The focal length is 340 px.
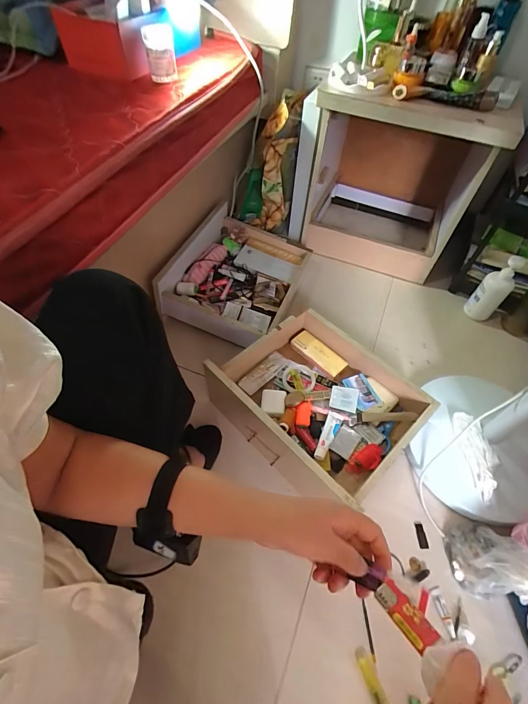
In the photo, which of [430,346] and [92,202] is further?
[430,346]

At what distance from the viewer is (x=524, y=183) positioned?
0.811 m

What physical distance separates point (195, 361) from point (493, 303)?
33.11 inches

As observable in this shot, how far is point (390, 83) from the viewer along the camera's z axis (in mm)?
825

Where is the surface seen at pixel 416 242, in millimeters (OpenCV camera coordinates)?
(563, -406, 1273)

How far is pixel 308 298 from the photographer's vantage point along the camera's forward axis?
3.583ft

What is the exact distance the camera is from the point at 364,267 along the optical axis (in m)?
1.129

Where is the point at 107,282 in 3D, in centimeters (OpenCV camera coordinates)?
(-19.6, -8.7, 43.2)

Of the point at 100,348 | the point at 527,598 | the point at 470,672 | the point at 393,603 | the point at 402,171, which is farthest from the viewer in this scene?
the point at 402,171

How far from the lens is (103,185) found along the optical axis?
0.558 meters

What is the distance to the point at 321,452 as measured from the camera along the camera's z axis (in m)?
0.685

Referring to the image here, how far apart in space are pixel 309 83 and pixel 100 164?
94.6 cm

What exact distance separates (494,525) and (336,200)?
1.128 meters

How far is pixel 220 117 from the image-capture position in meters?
0.831

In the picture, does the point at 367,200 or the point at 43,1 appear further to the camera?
the point at 367,200

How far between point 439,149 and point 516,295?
504mm

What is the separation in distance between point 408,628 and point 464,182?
3.919 ft

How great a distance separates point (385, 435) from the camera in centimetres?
73.4

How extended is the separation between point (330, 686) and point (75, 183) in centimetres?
85.6

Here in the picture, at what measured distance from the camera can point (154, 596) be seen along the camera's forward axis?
1.971ft

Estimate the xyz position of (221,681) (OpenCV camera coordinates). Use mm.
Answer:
(-68, 521, 545)

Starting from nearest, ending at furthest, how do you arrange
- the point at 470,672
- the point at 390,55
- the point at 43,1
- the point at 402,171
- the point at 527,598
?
the point at 470,672 < the point at 527,598 < the point at 43,1 < the point at 390,55 < the point at 402,171
